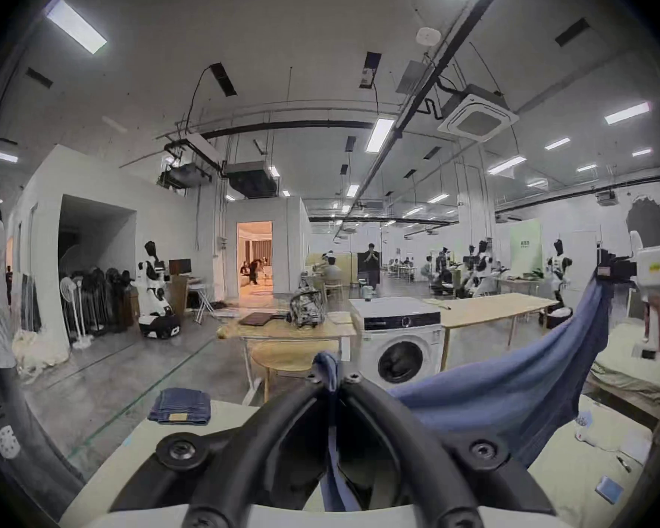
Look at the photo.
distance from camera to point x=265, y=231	627 cm
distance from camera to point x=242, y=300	562 cm
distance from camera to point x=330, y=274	576 cm
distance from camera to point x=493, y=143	507 cm
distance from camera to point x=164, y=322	257 cm
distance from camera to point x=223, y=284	574 cm
